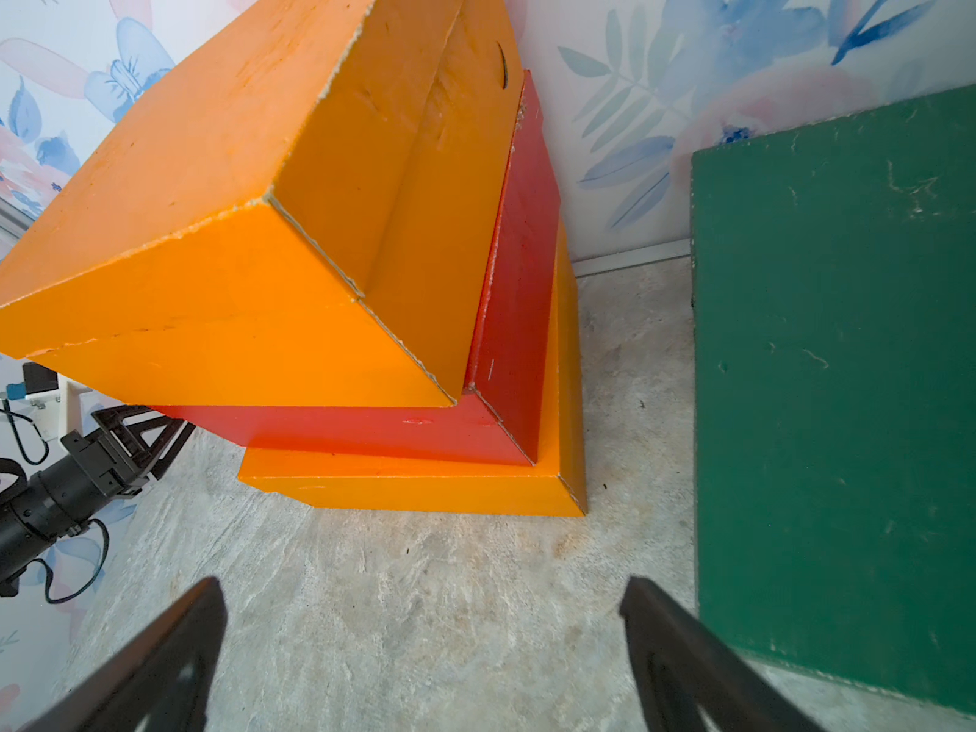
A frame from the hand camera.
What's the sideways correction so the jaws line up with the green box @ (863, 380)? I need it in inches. Looks like 9.1in right.
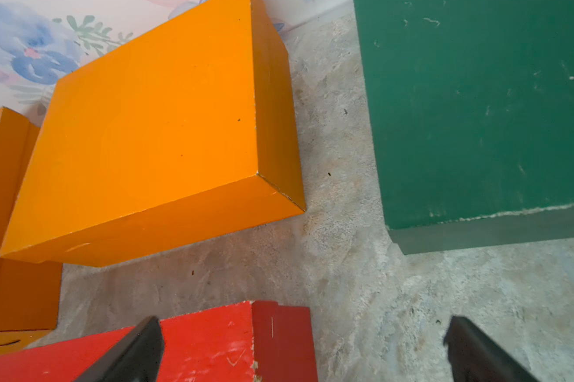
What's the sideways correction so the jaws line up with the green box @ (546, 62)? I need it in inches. Looks like 6.1in right.
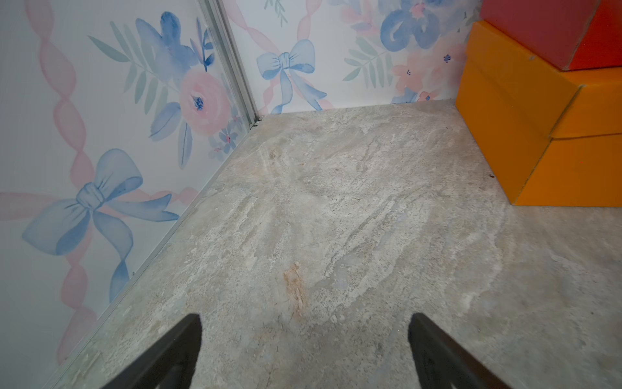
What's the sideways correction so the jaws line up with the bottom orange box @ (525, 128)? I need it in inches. Looks like 8.5in right.
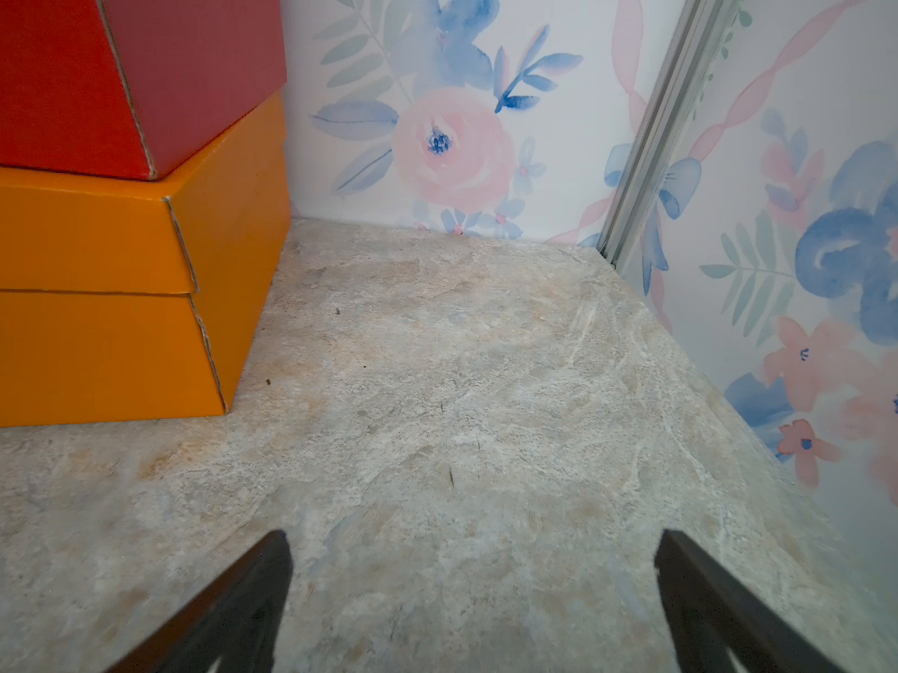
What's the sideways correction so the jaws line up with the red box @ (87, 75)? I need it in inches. Looks like 5.2in left.
